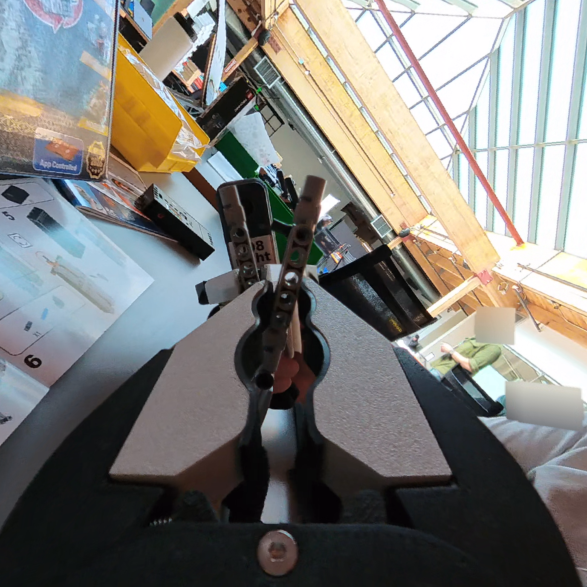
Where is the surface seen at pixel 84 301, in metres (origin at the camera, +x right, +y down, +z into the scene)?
(-0.143, 0.007, 0.231)

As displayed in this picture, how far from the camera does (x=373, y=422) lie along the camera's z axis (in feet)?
0.239

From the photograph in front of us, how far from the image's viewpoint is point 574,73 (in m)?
4.835

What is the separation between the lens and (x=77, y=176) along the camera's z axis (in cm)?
27.8

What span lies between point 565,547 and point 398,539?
0.091 ft

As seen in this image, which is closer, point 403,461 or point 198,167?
point 403,461

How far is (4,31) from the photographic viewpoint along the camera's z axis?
190mm

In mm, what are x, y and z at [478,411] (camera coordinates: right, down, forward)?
(913, 593, 1692)

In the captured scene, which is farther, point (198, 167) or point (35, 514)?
point (198, 167)

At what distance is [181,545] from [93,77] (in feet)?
1.078

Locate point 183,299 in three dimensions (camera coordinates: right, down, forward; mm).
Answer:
(-119, 9, 366)

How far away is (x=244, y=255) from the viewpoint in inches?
5.96

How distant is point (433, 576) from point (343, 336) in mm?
60

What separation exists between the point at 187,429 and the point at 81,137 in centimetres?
28.6

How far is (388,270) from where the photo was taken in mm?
1136

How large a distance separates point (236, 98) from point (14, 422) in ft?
4.416

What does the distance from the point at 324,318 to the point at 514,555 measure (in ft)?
0.227

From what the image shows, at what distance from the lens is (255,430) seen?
0.241 ft

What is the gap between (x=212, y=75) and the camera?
1.313 metres

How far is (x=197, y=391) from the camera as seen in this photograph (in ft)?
0.264
